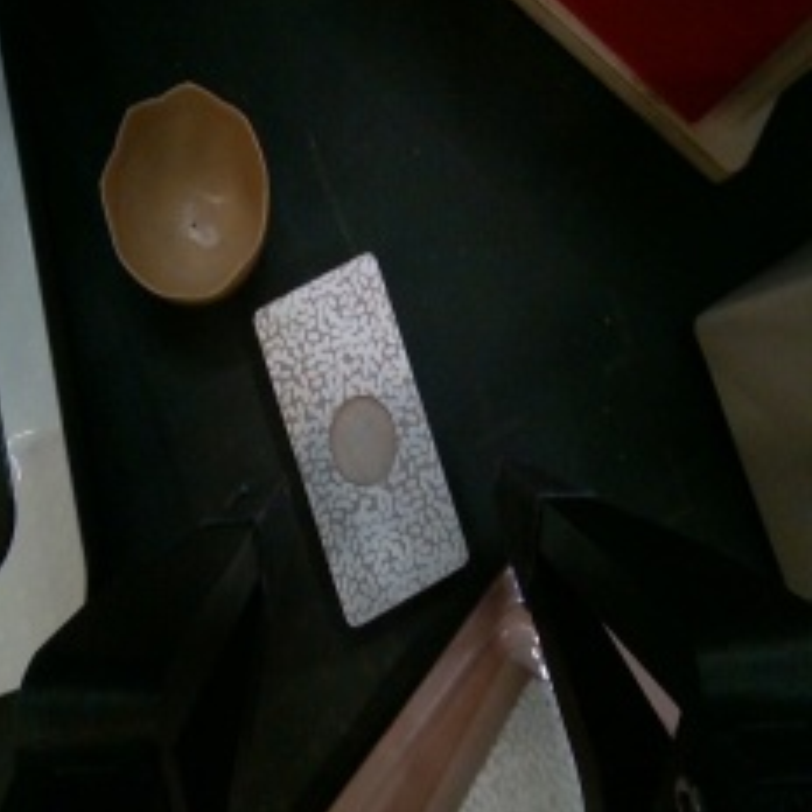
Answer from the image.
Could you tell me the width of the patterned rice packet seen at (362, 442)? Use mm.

My estimate is 36 mm.

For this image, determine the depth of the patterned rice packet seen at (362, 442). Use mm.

Around 147 mm.

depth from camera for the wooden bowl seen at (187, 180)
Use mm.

It's roughly 157 mm from the lens.

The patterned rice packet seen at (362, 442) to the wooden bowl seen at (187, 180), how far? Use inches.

Looks like 3.0 in.

